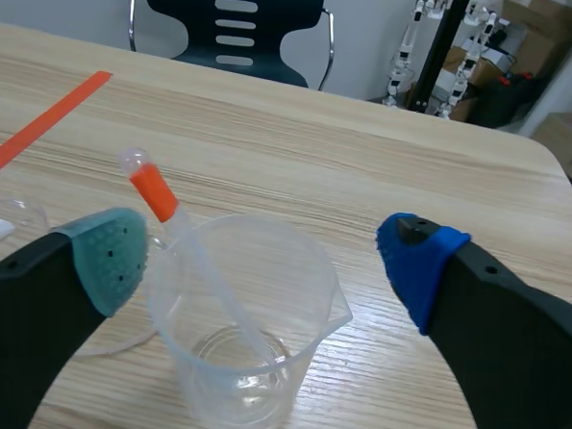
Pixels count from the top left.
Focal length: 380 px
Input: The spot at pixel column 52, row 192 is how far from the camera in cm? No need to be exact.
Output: 30 centimeters
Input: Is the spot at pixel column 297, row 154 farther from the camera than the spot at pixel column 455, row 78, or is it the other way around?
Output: the spot at pixel column 455, row 78
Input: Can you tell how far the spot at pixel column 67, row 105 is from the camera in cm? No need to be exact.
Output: 38 centimeters
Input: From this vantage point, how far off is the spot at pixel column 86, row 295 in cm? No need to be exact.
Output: 10 centimeters
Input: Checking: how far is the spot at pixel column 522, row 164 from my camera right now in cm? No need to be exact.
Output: 42 centimeters
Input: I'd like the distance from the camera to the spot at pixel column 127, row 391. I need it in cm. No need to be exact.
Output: 21 centimeters
